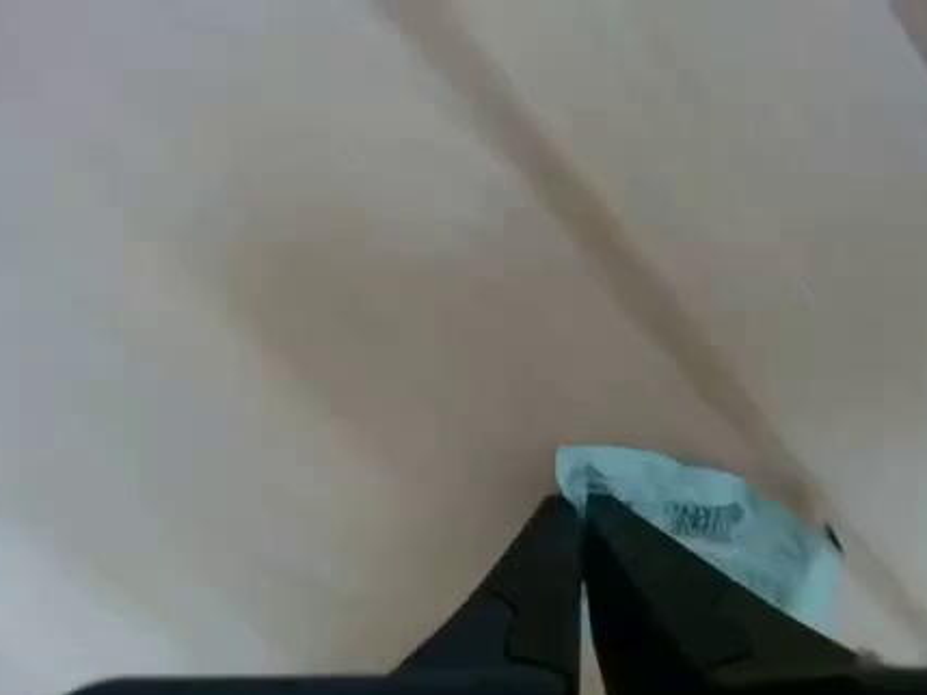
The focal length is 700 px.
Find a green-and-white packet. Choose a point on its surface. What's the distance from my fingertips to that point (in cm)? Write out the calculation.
Where the fingertips would meet: pixel (574, 518), depth ~ 11.0 cm
Green-and-white packet: pixel (709, 525), depth ~ 11.9 cm
Ahead = object depth - fingertip depth = 11.9 - 11.0 = 0.9 cm
Right of the fingertips ~ 2.4 cm
Down from the fingertips ~ 0.3 cm
Distance = sqrt(ahead**2 + right**2 + down**2) = sqrt(0.9**2 + 2.4**2 + 0.3**2) = 2.6 cm
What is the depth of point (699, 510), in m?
0.118
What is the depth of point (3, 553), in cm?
13.4
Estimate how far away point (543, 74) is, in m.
0.095
